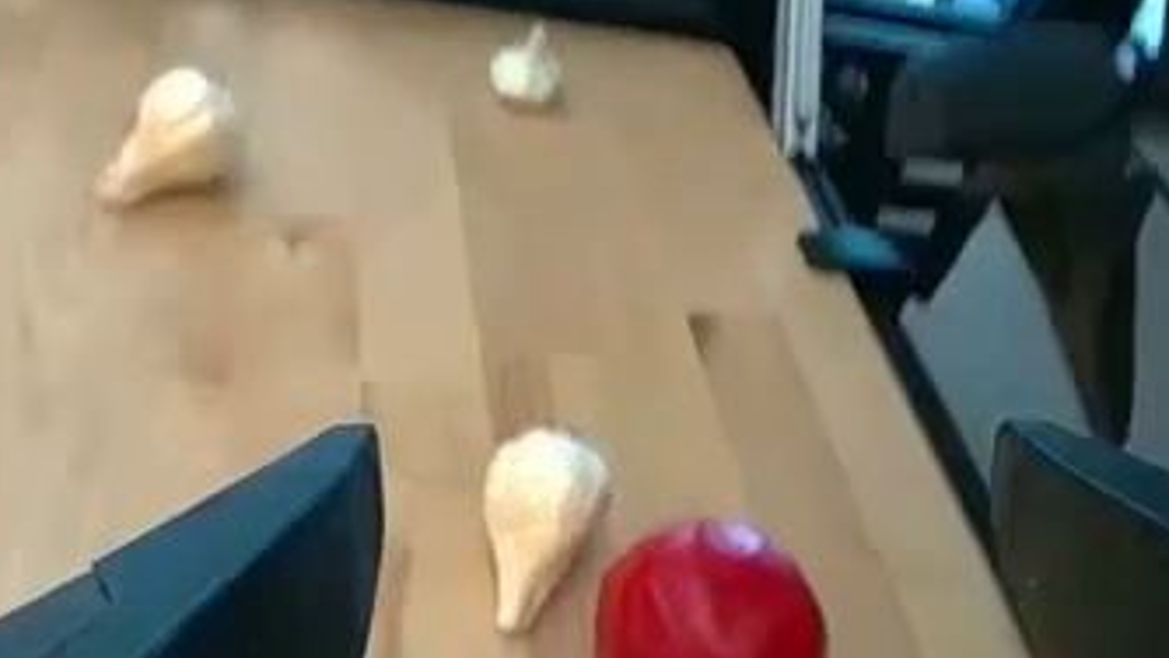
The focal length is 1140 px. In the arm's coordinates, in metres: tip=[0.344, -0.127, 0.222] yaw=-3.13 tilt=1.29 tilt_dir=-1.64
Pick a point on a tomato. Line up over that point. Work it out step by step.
Tomato: at (715, 635)
Where the gripper would land: below the picture
Error right in the picture ≈ 0.074 m
Error up in the picture ≈ 0.118 m
Picture right, in the arm's axes = (cos(yaw), sin(yaw)) = (cos(-3.13), sin(-3.13)) = (-1.000, -0.012)
Picture up, in the arm's axes = (-sin(yaw), cos(yaw)) = (0.012, -1.000)
Move = error right × picture right + error up × picture up = 0.074 × (-1.000, -0.012) + 0.118 × (0.012, -1.000) = (-0.073, -0.119) m
Target = tip + move = (0.344, -0.127) + (-0.073, -0.119) = (0.271, -0.246) m
Distance to move = √((-0.073)² + (-0.119)²) = 0.140 m
Lined up already (within 0.02 m)? 0.140 ≥ 0.02, so no
